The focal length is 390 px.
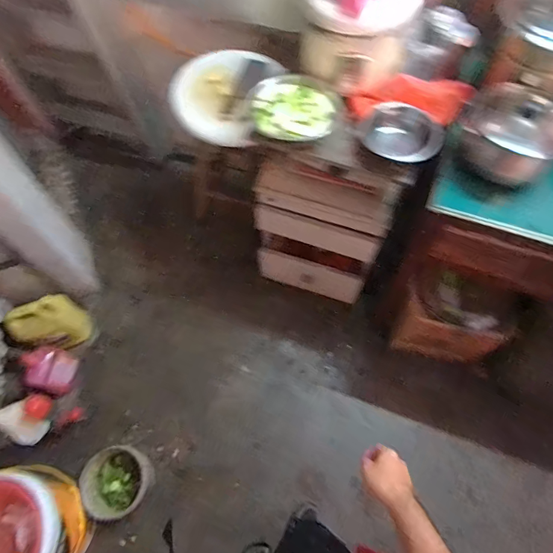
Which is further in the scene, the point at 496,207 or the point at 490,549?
the point at 490,549

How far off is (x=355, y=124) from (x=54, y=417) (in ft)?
4.369

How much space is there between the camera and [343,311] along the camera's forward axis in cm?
158.5

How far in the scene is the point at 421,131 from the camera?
938 mm

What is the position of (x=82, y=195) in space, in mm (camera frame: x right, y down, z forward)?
(-903, -377, 1789)

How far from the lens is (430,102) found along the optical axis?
0.990 m

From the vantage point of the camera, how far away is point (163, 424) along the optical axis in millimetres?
1486

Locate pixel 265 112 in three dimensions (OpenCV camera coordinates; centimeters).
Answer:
(-2.9, -42.5, 99.7)

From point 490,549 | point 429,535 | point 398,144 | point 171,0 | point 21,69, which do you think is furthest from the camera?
point 21,69

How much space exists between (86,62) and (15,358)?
1.287 metres

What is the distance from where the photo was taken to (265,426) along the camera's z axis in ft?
4.849

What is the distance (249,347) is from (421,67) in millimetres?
1150

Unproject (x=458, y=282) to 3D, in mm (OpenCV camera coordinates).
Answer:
(644, 20, 1366)

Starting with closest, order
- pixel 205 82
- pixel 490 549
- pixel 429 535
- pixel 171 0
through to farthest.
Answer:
pixel 429 535 < pixel 205 82 < pixel 490 549 < pixel 171 0

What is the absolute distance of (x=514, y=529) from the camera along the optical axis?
4.438 ft

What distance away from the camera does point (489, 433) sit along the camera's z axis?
55.69 inches

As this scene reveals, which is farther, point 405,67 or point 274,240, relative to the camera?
point 274,240

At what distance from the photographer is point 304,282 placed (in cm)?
161.6

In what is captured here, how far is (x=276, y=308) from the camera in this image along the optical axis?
1665 mm

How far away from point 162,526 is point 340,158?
134.9 cm

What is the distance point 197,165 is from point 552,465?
1790 millimetres

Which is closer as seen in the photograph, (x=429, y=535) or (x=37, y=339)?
(x=429, y=535)

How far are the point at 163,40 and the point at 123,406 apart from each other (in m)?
1.544
